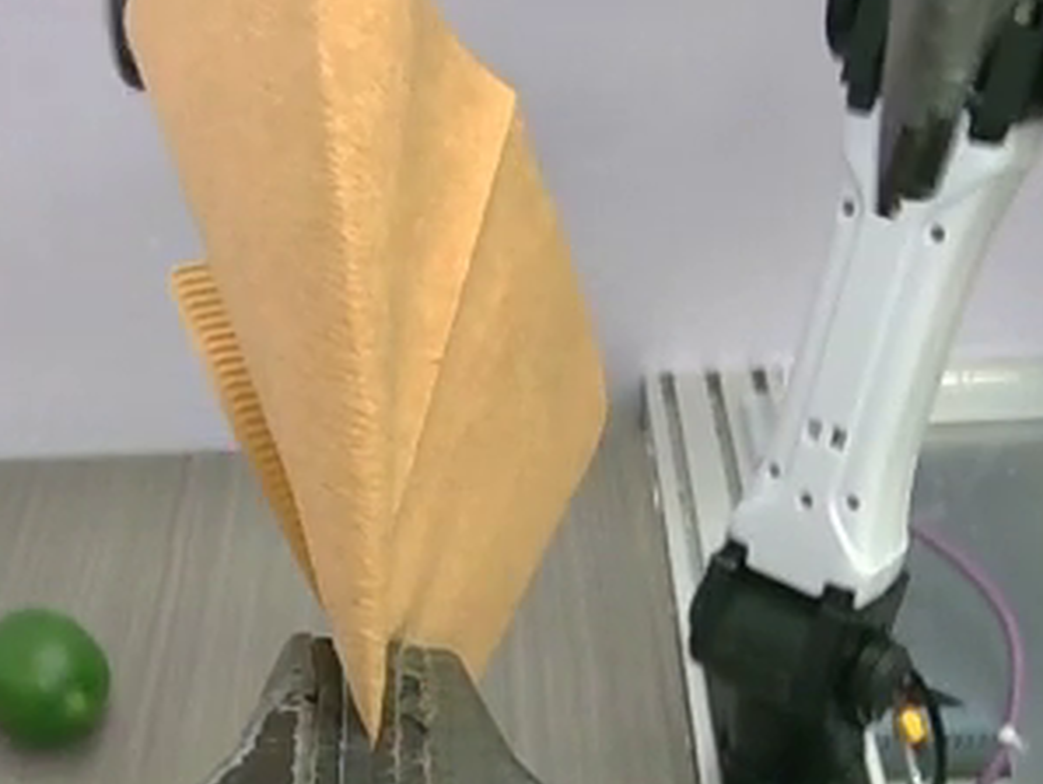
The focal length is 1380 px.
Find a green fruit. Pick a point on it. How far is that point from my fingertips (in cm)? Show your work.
Where the fingertips would meet: at (374, 672), depth ≈ 14.9 cm
Green fruit: at (33, 663), depth ≈ 70.0 cm
Forward = object depth − fingertip depth = 70.0 − 14.9 = 55.1 cm
Right of the fingertips ≈ -18.6 cm
Down from the fingertips ≈ 6.3 cm
Total distance = √(forward² + right² + down²) = √(55.1² + (-18.6)² + 6.3²) = 58.5 cm
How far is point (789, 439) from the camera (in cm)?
54.7
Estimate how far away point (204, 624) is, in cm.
78.7
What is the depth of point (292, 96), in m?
0.13
